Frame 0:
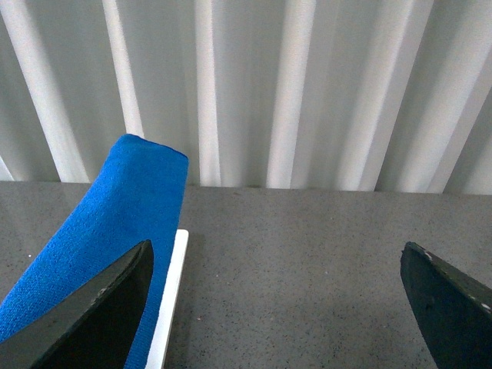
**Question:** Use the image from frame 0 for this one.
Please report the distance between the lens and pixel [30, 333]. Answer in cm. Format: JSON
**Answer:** {"value_cm": 6.1}

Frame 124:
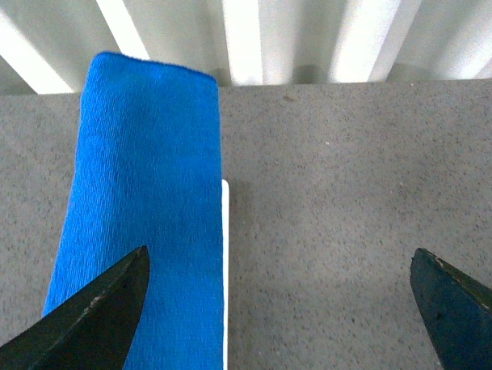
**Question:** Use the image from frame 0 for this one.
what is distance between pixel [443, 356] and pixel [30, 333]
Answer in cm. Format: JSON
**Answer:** {"value_cm": 10.0}

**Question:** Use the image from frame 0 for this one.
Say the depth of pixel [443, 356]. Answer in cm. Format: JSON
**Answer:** {"value_cm": 8.2}

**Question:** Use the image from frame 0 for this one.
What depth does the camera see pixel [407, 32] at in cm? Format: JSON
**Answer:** {"value_cm": 49.0}

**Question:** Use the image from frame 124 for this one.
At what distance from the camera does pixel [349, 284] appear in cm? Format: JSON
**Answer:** {"value_cm": 33.0}

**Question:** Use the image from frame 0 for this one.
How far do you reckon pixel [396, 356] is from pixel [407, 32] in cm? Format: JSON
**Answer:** {"value_cm": 47.7}

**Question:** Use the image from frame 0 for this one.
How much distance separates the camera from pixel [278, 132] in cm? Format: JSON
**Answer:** {"value_cm": 60.2}

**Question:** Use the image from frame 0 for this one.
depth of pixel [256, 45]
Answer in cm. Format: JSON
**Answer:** {"value_cm": 53.5}

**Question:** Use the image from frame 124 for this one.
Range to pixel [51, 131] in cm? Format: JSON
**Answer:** {"value_cm": 45.3}

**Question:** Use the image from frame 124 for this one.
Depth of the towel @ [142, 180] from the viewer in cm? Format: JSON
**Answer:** {"value_cm": 22.4}

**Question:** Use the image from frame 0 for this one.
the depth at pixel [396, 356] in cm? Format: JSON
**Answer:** {"value_cm": 35.7}

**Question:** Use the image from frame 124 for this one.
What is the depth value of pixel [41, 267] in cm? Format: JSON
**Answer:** {"value_cm": 35.8}

